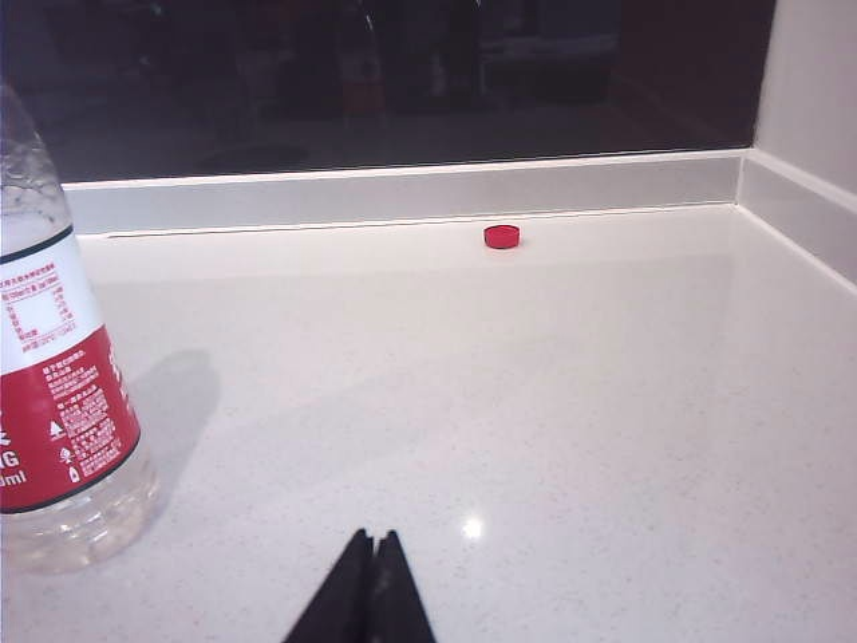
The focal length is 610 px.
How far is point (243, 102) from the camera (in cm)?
61.3
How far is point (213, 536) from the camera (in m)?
0.26
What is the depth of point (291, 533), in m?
0.26
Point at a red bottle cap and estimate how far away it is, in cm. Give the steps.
Position in the image: (502, 237)
Edge pixels: (484, 237), (520, 237)
Size in pixels = 520 - 484 = 36 px
Physical size ≈ 3.3 cm
Distance from the camera = focal length · physical size / size in pixels = 610 · 3.3 / 36 = 55.9 cm
